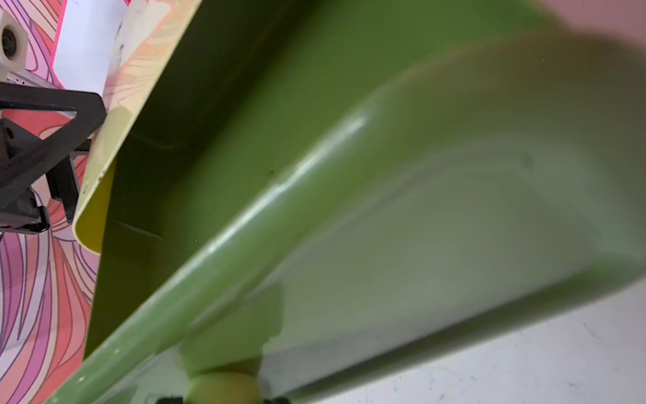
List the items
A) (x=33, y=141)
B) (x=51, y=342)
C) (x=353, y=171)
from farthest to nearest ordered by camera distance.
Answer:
(x=51, y=342) → (x=33, y=141) → (x=353, y=171)

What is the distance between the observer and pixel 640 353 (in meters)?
0.205

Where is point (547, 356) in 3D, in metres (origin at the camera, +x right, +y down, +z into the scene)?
(0.111, 0.074, 0.225)

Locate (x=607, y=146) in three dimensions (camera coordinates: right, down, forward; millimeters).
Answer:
(34, -6, 57)

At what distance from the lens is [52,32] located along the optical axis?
0.550m

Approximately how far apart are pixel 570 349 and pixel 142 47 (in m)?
0.257

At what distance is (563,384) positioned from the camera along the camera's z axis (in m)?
0.216

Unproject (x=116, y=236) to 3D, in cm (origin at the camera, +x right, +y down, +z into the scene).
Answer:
(-11.4, 1.8, 18.9)

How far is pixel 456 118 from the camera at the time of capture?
5.0 cm

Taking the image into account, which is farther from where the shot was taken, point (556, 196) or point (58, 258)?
point (58, 258)

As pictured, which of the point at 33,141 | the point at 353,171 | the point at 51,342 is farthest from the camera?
the point at 51,342

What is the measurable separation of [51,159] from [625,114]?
225mm

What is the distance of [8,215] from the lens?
0.611 ft

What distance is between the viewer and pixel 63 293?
2.139 ft

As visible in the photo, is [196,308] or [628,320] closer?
[196,308]

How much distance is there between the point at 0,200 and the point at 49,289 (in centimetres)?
61.3

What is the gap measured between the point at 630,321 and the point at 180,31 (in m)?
0.233

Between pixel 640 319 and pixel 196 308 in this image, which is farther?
pixel 640 319

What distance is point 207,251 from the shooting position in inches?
2.53

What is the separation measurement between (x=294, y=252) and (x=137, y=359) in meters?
0.043

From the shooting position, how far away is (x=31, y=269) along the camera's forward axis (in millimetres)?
615

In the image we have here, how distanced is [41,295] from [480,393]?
29.04 inches

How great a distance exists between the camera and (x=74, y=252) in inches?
26.71
